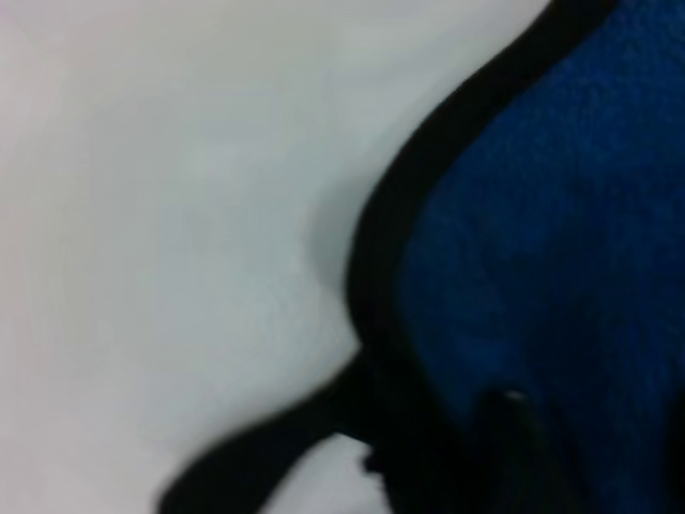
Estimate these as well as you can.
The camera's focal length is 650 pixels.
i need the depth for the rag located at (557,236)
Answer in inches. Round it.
about 5 in
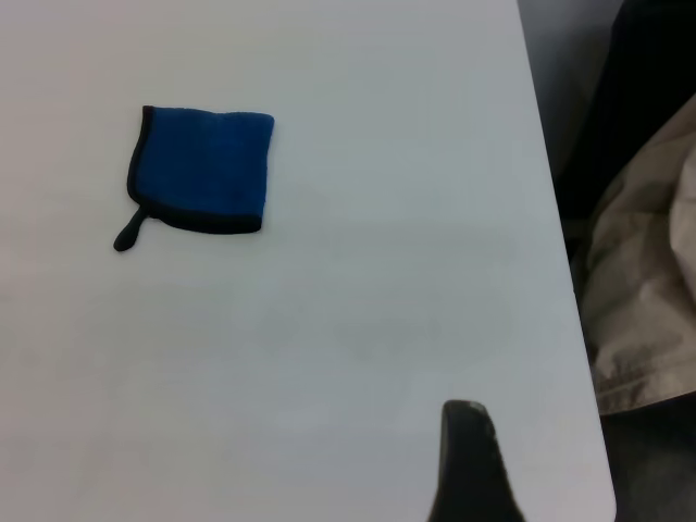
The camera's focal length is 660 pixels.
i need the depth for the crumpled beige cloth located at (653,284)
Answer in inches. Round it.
about 27 in
